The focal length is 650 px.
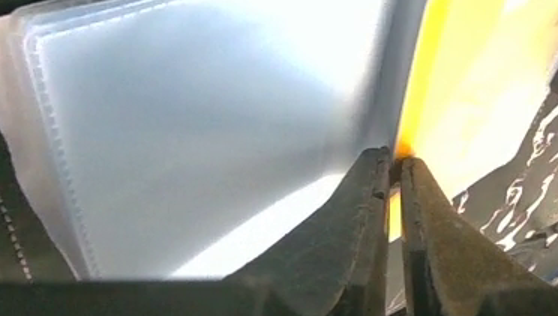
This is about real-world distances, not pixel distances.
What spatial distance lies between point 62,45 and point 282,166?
55mm

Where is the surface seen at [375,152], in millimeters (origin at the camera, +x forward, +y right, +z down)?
(141, 21, -1)

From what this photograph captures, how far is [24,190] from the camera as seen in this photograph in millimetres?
114

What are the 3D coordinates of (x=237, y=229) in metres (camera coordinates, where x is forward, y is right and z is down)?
(0.147, -0.008, 0.015)

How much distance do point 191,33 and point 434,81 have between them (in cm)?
5.1

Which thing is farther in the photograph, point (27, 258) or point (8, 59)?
point (27, 258)

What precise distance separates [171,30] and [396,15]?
4.2cm

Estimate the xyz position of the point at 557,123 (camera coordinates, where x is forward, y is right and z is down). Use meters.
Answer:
(0.229, 0.104, -0.012)

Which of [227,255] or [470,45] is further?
[227,255]

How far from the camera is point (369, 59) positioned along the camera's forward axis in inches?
5.02

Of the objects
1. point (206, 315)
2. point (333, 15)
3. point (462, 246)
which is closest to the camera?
point (206, 315)

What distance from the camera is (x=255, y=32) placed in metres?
0.112

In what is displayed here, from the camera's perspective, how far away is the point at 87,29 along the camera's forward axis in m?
0.100

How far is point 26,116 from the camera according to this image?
4.12 inches

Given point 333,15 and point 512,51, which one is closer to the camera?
point 333,15

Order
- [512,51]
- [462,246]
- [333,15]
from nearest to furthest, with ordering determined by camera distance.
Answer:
1. [462,246]
2. [333,15]
3. [512,51]

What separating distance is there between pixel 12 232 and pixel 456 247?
7.5 cm

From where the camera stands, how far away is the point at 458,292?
7.1 centimetres

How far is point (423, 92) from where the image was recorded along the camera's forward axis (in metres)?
0.130

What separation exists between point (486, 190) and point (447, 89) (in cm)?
12.0

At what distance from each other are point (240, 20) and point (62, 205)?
1.72 inches

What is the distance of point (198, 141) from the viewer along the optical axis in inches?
4.88

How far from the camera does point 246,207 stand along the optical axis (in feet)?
0.470
